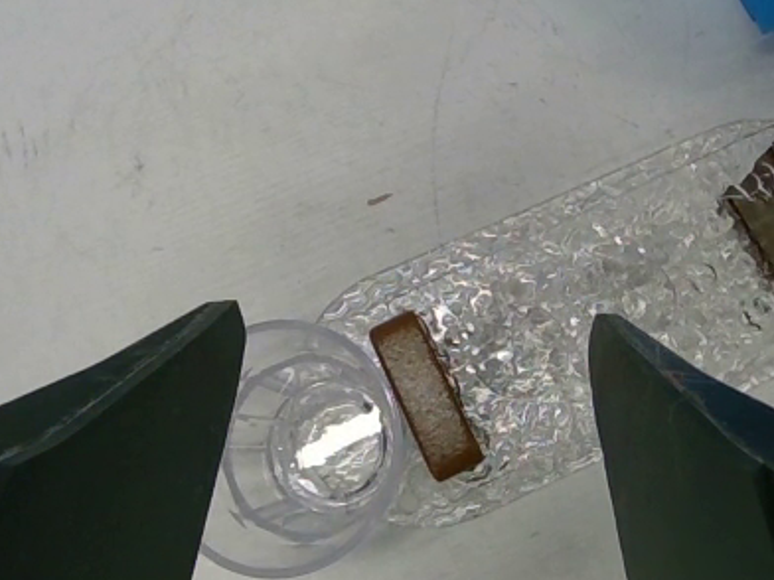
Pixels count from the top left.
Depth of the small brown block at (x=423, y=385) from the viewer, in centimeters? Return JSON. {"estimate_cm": 27.1}
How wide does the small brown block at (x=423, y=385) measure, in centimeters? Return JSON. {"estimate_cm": 1.9}
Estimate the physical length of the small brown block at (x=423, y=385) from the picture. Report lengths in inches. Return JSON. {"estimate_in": 2.3}
